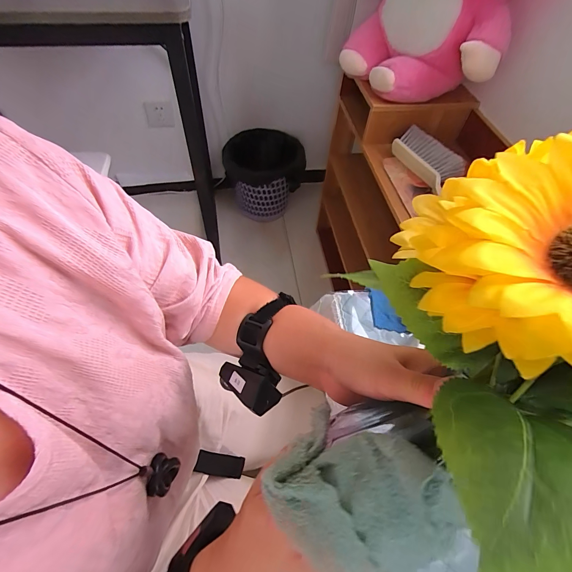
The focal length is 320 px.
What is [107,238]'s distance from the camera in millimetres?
220

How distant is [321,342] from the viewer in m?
0.267

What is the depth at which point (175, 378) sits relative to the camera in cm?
31.2

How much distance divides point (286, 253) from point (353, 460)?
1.242 metres

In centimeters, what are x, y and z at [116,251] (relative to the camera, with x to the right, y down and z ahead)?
(-11.8, -2.4, 22.4)

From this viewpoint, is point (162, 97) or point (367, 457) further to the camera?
point (162, 97)

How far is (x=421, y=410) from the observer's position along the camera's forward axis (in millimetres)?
201

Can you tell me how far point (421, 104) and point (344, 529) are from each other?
0.769 metres

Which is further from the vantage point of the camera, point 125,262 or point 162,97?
point 162,97

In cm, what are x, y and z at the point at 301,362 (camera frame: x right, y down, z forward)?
(1.3, 6.6, 27.9)

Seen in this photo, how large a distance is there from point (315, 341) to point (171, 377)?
0.144 m

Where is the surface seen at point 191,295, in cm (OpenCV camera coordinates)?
(-8.9, 0.9, 30.3)

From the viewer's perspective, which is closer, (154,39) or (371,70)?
(154,39)

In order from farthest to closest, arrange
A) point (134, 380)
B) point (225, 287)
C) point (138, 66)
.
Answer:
point (138, 66), point (225, 287), point (134, 380)

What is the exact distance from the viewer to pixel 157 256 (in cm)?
28.1

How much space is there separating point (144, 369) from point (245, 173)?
37.88 inches

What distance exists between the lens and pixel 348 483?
18.7 cm

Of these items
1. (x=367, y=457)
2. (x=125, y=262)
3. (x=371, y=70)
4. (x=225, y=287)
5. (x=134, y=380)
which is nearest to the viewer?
(x=367, y=457)

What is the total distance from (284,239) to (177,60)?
0.875m

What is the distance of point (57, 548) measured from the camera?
194 mm

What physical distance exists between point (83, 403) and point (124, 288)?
3.25 inches

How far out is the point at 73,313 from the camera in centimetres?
21.3

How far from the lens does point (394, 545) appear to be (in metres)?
0.179
